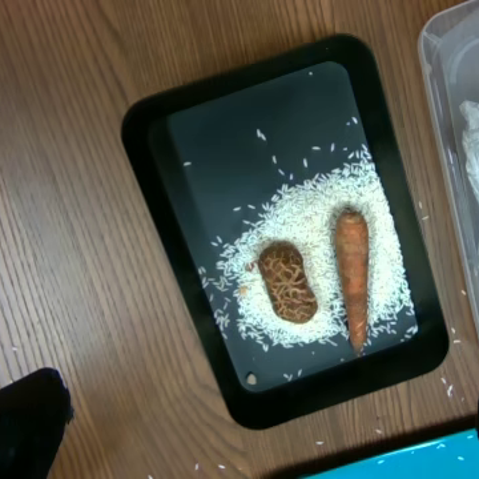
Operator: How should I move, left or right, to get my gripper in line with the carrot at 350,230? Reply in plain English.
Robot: Aligning the TCP with the carrot at 350,230 requires a shift to the right.
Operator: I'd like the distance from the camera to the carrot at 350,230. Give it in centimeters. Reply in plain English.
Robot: Along the camera's viewing axis, the carrot at 350,230 is 33.5 cm out.
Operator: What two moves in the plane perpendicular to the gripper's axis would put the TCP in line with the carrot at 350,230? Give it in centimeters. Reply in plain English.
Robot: Aligning the claw with the carrot at 350,230 in the gripper frame takes 5.9 cm to the right and 6.8 cm down.
